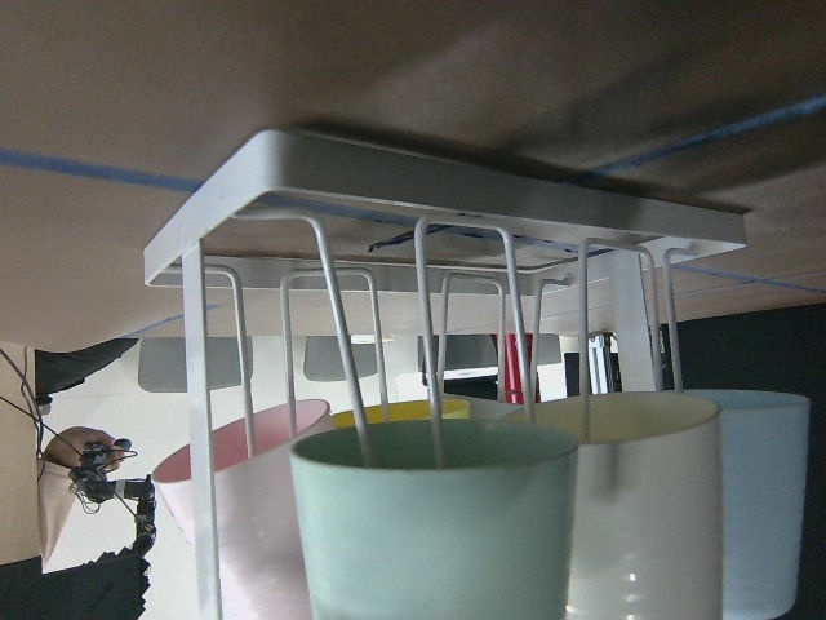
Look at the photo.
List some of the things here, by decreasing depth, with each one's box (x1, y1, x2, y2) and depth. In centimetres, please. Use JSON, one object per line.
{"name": "pink cup", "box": [154, 399, 333, 620], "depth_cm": 22.3}
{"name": "light blue cup", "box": [687, 390, 809, 620], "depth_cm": 22.2}
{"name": "white metal cup rack", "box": [145, 129, 745, 620], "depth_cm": 14.0}
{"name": "light blue cup", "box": [292, 420, 577, 620], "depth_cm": 12.9}

